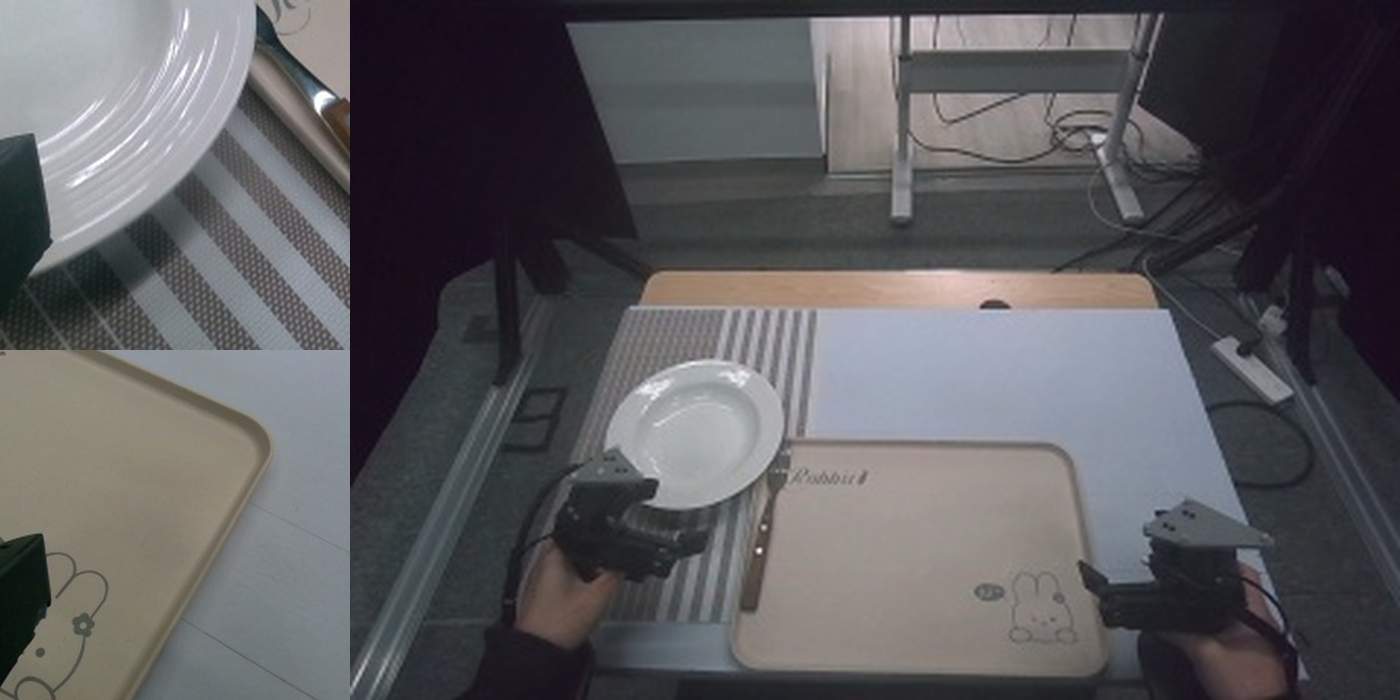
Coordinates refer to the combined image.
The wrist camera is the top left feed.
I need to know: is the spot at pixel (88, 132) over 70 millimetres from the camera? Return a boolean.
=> true
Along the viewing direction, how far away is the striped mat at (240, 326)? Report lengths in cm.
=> 15.0 centimetres.
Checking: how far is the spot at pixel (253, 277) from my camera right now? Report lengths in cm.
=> Estimated at 15.7 centimetres.
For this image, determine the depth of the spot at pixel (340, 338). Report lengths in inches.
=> The depth is 5.8 inches.
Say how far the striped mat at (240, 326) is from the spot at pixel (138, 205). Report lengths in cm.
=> 5.7 centimetres
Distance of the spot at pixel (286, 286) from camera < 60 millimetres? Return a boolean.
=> false
